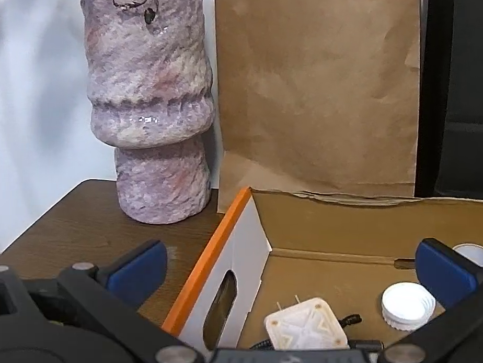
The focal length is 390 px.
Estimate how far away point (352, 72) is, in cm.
36.0
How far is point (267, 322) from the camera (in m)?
0.213
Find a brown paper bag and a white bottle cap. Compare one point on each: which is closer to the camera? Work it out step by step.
Brown paper bag: at (315, 41), depth ≈ 36.1 cm
White bottle cap: at (409, 305), depth ≈ 26.8 cm
Comparison: 26.8 < 36.1
Closer to the camera: white bottle cap
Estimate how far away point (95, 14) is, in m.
0.310
